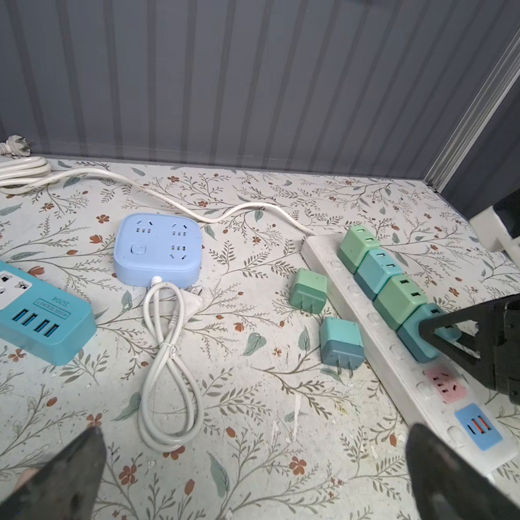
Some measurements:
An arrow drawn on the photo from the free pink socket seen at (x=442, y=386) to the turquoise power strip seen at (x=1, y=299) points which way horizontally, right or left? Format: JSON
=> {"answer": "left"}
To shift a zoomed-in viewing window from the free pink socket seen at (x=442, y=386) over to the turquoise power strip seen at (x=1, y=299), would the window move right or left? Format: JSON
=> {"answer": "left"}
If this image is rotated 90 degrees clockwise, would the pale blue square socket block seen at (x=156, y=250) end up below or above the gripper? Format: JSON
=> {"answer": "above"}
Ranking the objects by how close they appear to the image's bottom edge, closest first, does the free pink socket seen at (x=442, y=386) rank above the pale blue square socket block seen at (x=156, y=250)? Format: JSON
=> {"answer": "yes"}
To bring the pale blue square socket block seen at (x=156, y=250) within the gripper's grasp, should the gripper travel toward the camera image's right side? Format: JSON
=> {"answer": "no"}
